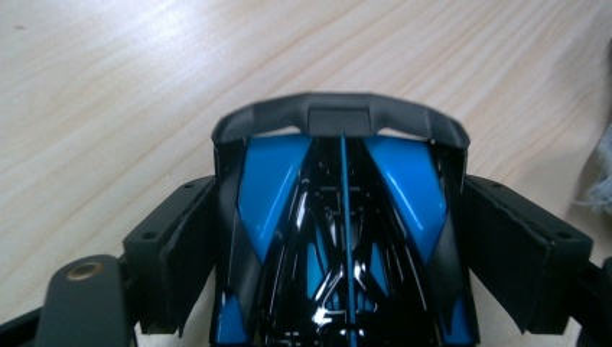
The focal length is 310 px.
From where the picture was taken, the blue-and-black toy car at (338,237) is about 7.3 cm away.
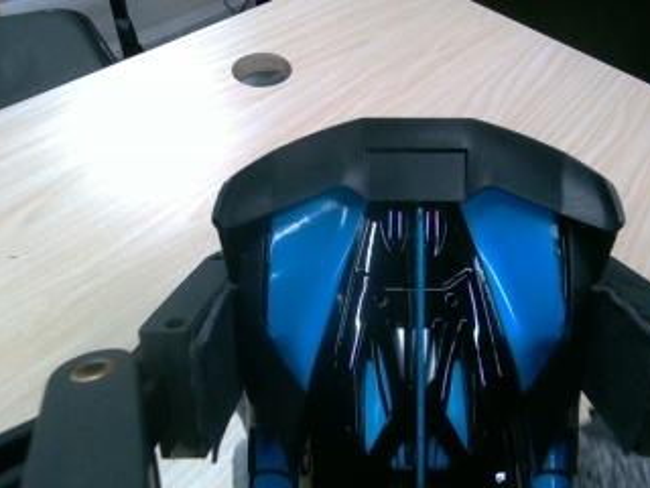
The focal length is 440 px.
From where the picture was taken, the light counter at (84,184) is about 29.9 cm away.
